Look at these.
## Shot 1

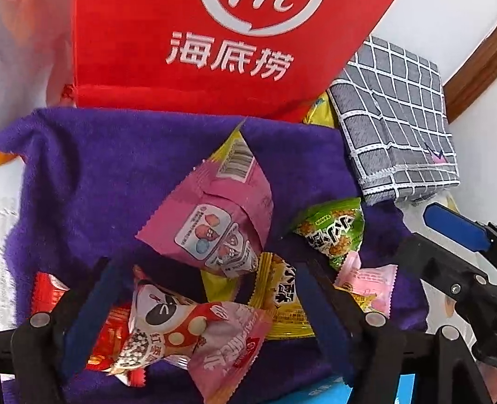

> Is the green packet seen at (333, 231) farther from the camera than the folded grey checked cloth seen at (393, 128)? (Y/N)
N
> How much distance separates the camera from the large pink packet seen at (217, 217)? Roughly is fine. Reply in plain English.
The large pink packet seen at (217, 217) lies at roughly 14 centimeters from the camera.
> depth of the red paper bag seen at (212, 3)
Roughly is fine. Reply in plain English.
The depth of the red paper bag seen at (212, 3) is 14 centimeters.
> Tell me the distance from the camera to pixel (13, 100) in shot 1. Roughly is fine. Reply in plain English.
The depth of pixel (13, 100) in shot 1 is 14 centimeters.
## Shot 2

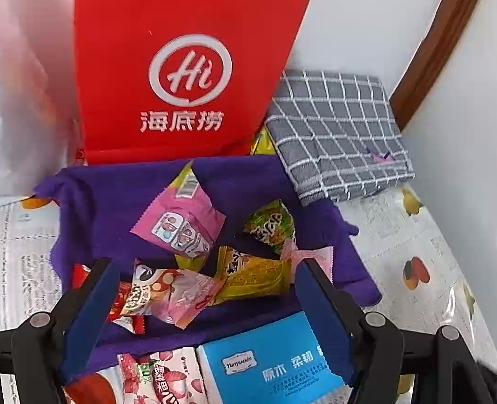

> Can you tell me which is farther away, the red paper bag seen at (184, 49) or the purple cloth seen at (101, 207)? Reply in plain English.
Comparing the purple cloth seen at (101, 207) and the red paper bag seen at (184, 49), the more distant object is the purple cloth.
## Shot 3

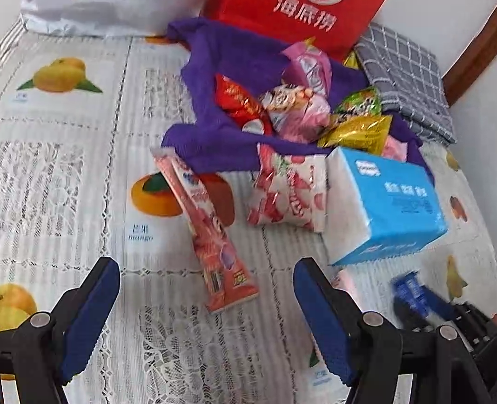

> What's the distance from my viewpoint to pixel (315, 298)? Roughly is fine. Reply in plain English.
In this image, the depth of pixel (315, 298) is roughly 10 centimeters.
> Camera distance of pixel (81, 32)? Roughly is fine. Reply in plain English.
Looking through the camera, pixel (81, 32) is about 26 centimeters away.
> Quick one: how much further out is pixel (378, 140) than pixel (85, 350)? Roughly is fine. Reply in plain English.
Along the optical axis, pixel (378, 140) is offset behind pixel (85, 350) by 24 centimeters.
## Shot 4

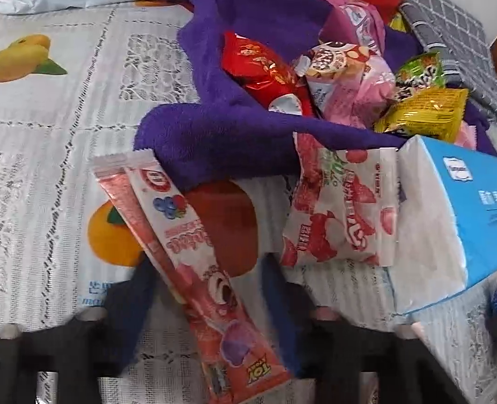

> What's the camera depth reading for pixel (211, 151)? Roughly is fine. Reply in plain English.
Pixel (211, 151) sits 13 centimeters from the camera.
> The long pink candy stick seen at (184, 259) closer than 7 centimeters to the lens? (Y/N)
N
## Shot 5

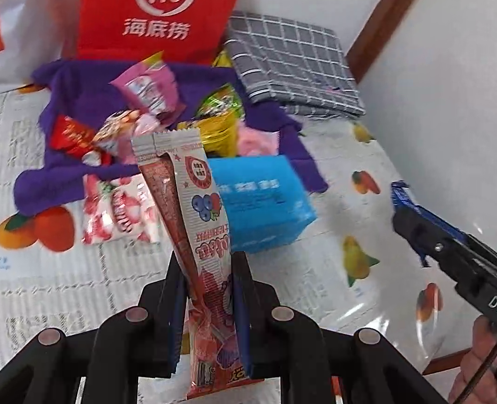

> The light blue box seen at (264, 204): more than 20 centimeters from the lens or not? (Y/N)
Y
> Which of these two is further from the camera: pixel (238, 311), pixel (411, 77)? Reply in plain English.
Depth comparison of pixel (238, 311) and pixel (411, 77): the farther is pixel (411, 77).
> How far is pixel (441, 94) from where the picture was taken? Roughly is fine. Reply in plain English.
Relative to the camera, pixel (441, 94) sits at a depth of 55 centimeters.
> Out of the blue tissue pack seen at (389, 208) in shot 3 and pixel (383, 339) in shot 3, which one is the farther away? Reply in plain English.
Of the blue tissue pack seen at (389, 208) in shot 3 and pixel (383, 339) in shot 3, the more remote from the camera is the blue tissue pack seen at (389, 208) in shot 3.
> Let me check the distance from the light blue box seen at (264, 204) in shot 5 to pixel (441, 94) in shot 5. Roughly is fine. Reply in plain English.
Measured in 3D, the distance from the light blue box seen at (264, 204) in shot 5 to pixel (441, 94) in shot 5 is 61 centimeters.
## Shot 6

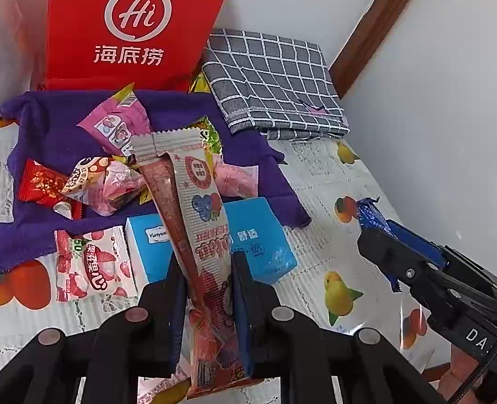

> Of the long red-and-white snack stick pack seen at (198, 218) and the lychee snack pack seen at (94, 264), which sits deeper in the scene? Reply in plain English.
Between the long red-and-white snack stick pack seen at (198, 218) and the lychee snack pack seen at (94, 264), the object deeper in the scene is the lychee snack pack.
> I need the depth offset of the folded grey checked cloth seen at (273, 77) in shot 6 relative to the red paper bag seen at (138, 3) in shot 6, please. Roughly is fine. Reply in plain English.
Compared with the red paper bag seen at (138, 3) in shot 6, the folded grey checked cloth seen at (273, 77) in shot 6 is farther from the lens by 26 centimeters.
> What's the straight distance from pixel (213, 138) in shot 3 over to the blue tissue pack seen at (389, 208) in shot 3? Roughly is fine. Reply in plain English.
The segment joining pixel (213, 138) in shot 3 and the blue tissue pack seen at (389, 208) in shot 3 has a length of 16 centimeters.
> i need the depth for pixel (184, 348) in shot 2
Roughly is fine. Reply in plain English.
From the lens, pixel (184, 348) in shot 2 is about 22 centimeters away.
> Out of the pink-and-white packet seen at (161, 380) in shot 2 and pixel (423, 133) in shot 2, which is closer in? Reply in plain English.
Of the two, the pink-and-white packet seen at (161, 380) in shot 2 and pixel (423, 133) in shot 2, the one nearest the camera is the pink-and-white packet seen at (161, 380) in shot 2.
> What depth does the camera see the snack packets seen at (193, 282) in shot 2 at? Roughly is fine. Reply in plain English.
The picture puts the snack packets seen at (193, 282) in shot 2 at a depth of 24 centimeters.
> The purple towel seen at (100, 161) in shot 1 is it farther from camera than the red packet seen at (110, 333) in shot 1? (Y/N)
Y
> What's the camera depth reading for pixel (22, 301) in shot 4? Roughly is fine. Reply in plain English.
The scene depth at pixel (22, 301) in shot 4 is 9 centimeters.
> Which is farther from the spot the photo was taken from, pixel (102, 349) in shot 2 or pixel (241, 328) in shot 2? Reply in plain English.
Of pixel (102, 349) in shot 2 and pixel (241, 328) in shot 2, the one with the larger depth is pixel (241, 328) in shot 2.
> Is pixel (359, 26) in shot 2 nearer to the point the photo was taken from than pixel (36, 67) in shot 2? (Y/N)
N
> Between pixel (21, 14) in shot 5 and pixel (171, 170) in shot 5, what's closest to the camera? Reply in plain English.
Pixel (21, 14) in shot 5 and pixel (171, 170) in shot 5 differ in depth, and the closer of them is pixel (171, 170) in shot 5.
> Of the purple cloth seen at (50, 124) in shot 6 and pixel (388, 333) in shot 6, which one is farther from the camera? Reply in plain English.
Between pixel (388, 333) in shot 6 and the purple cloth seen at (50, 124) in shot 6, the more distant from the lens is pixel (388, 333) in shot 6.
